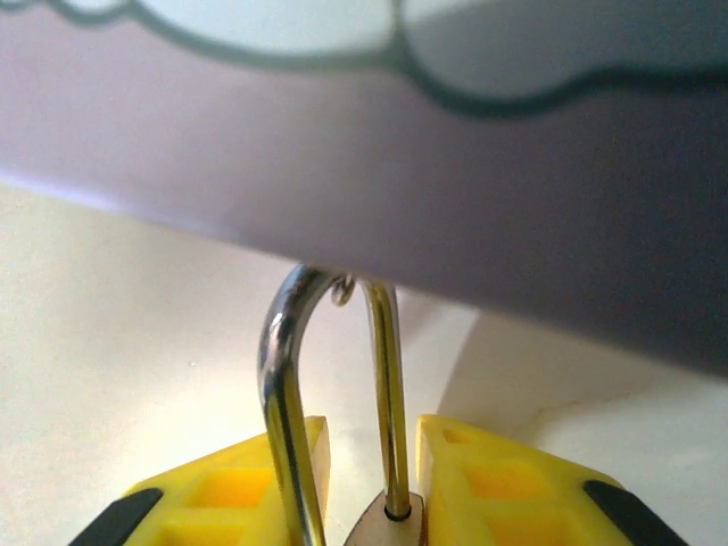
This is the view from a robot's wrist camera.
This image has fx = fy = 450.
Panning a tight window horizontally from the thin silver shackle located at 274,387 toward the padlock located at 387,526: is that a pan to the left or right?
right

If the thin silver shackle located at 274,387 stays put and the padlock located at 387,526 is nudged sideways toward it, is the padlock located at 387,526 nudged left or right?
left

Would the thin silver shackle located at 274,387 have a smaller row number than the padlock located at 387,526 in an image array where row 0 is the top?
yes

